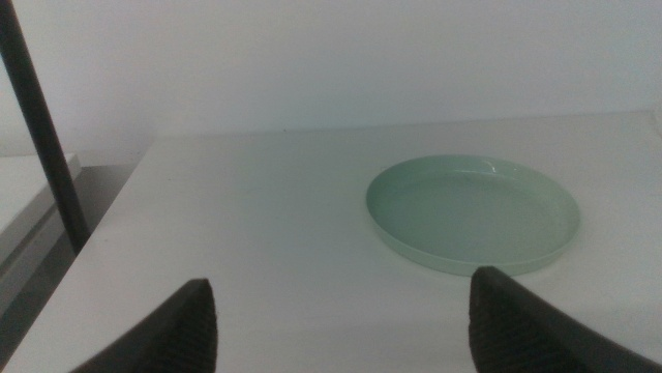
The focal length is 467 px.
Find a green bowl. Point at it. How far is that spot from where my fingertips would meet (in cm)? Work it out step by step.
Where the fingertips would meet: at (350, 301), depth ≈ 11.9 cm
Green bowl: at (473, 210), depth ≈ 43.8 cm
Forward = object depth − fingertip depth = 43.8 − 11.9 = 31.9 cm
Right of the fingertips ≈ 12.4 cm
Down from the fingertips ≈ -0.8 cm
Total distance = √(forward² + right² + down²) = √(31.9² + 12.4² + (-0.8)²) = 34.2 cm
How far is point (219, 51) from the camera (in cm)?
57.5
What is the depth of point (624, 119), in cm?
61.6
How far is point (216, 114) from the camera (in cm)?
61.7
